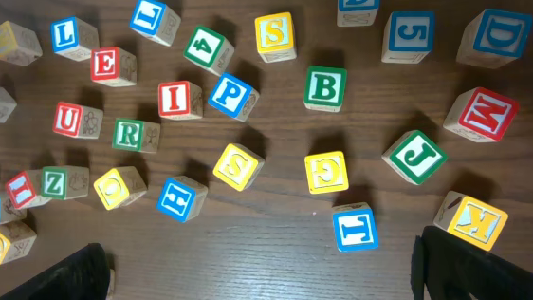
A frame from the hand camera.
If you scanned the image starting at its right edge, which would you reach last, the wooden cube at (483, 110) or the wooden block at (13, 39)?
the wooden block
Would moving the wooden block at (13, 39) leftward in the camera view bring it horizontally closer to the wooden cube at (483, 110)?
no
